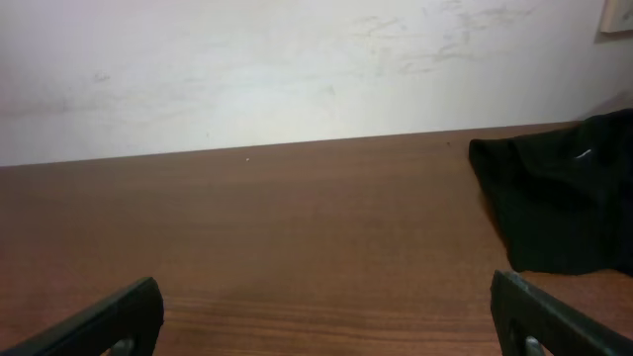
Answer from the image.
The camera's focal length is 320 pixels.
The surface at <331, 122> is further than the surface at <129, 253> by how much?
~21.3 cm
